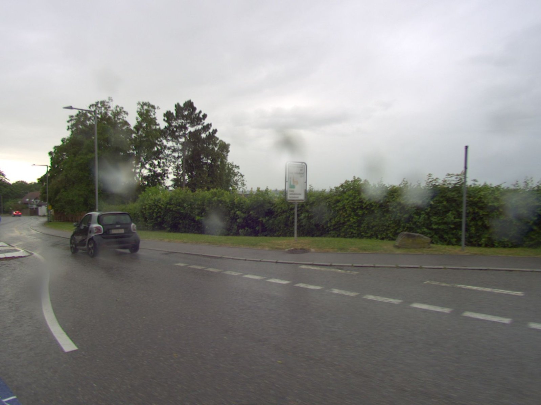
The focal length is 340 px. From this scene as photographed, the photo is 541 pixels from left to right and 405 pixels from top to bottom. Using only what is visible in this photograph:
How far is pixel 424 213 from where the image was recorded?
12.7m

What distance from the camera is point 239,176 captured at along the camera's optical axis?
6944cm

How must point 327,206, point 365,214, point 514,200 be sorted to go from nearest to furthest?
1. point 514,200
2. point 365,214
3. point 327,206

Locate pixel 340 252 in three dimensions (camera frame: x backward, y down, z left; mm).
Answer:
(-9965, 1407, -2034)

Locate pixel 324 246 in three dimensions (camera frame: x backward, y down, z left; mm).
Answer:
(-10891, 1356, -1707)

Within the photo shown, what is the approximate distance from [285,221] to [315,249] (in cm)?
655

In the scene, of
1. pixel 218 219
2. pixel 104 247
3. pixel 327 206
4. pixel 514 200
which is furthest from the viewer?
pixel 218 219

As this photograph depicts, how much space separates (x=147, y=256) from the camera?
11.0 meters

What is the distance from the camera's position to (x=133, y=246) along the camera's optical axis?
10423 mm

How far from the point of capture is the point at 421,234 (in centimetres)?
1270

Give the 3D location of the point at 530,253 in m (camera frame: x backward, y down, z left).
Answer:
(-9.72, 1.37, -7.09)

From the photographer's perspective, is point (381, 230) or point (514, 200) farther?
point (381, 230)

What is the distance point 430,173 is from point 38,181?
2398 inches

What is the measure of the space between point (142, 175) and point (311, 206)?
40216mm

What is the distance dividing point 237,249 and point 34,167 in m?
45.8

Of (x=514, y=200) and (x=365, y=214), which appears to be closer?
(x=514, y=200)

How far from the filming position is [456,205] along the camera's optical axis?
1201cm

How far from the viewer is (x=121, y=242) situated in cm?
1024

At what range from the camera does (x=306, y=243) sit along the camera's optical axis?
38.1 ft

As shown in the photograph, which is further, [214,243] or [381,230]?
[381,230]

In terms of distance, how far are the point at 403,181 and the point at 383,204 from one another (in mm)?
1163

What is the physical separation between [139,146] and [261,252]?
39.0m

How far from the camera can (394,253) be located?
949cm
